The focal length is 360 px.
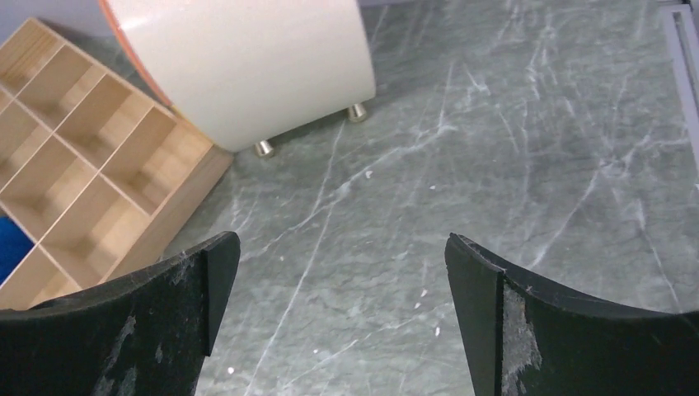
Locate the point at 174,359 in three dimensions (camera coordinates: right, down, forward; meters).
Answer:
(-0.051, 0.046, 0.100)

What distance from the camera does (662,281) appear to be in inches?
13.23

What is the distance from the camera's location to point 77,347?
0.07 meters

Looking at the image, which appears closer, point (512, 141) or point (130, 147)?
point (512, 141)

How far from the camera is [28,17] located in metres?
0.57

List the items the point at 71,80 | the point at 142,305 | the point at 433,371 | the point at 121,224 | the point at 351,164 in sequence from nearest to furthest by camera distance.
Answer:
1. the point at 142,305
2. the point at 433,371
3. the point at 351,164
4. the point at 121,224
5. the point at 71,80

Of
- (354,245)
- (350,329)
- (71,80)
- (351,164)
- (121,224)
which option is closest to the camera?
(350,329)

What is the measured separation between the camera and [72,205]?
43.6 centimetres

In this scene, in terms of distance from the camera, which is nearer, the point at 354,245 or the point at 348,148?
the point at 354,245

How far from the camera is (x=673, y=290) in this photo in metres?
0.33

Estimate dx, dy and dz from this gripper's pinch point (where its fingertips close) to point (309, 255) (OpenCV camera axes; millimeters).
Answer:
(-48, 49, 261)

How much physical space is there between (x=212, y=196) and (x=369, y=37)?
0.30 metres

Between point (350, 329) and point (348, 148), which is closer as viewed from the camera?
point (350, 329)

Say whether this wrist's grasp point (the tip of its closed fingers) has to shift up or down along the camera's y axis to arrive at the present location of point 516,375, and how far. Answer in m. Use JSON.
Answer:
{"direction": "down", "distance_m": 0.025}

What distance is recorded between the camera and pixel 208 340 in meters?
0.12

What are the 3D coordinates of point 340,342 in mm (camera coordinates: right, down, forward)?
(-17, 154, 375)

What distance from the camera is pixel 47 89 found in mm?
537

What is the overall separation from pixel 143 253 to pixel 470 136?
40.9cm

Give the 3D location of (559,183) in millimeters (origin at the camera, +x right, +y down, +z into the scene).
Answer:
(218, -14, 381)

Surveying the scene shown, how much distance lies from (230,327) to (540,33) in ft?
1.68

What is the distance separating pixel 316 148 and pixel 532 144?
253 mm

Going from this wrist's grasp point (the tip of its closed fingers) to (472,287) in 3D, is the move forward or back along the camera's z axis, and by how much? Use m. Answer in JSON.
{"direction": "back", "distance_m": 0.035}

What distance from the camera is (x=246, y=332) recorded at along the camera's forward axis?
0.40 m

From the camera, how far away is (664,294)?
0.33 m

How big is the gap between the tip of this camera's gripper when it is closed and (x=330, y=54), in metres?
0.19

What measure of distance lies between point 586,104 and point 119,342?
47.2 cm

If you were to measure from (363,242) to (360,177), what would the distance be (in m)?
0.08
